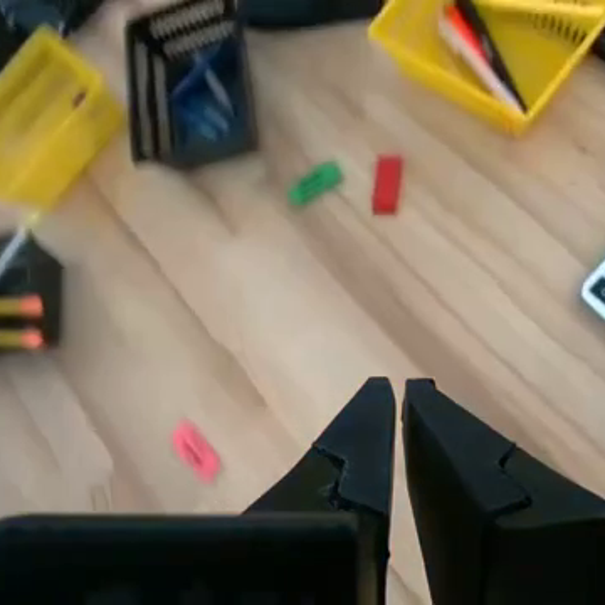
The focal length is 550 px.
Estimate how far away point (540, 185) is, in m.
0.426
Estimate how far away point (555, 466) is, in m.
0.380
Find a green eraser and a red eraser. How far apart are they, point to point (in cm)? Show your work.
Green eraser: at (323, 178), depth ≈ 47.3 cm
Red eraser: at (390, 162), depth ≈ 45.9 cm
Gap in the image plane ≈ 5.8 cm
Depth gap = 47.3 - 45.9 = 1.4 cm
Straight-line distance = √(gap in the image plane² + depth gap²) = √(5.8² + 1.4²) = 6.0 cm
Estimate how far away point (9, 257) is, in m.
0.493
